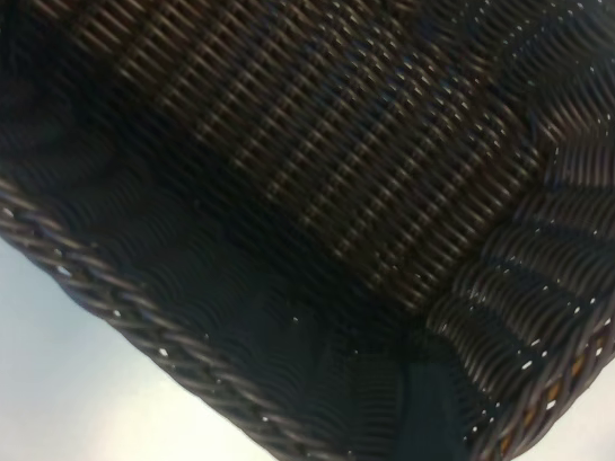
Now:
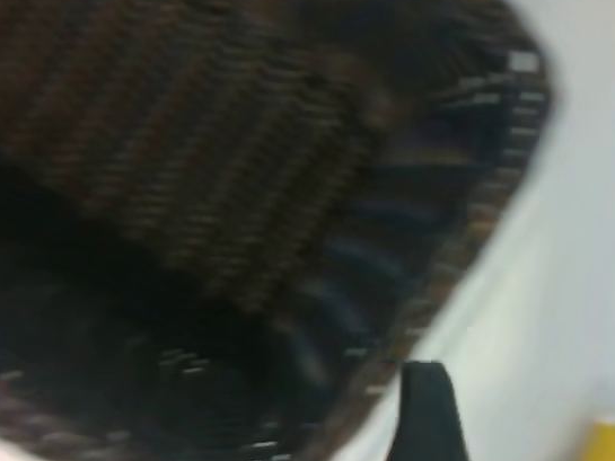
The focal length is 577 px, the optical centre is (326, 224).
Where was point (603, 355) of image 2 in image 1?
out of view
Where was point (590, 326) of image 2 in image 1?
out of view
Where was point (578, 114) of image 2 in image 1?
out of view
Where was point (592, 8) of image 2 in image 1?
out of view
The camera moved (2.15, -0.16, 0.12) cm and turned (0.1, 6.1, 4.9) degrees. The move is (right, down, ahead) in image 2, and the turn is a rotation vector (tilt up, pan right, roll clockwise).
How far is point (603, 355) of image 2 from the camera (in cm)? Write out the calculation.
Match in image 1: out of view, so can't triangulate
Depth by eye ≈ 32.2 cm
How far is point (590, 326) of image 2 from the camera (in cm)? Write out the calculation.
Match in image 1: out of view, so can't triangulate
Depth by eye ≈ 32.2 cm
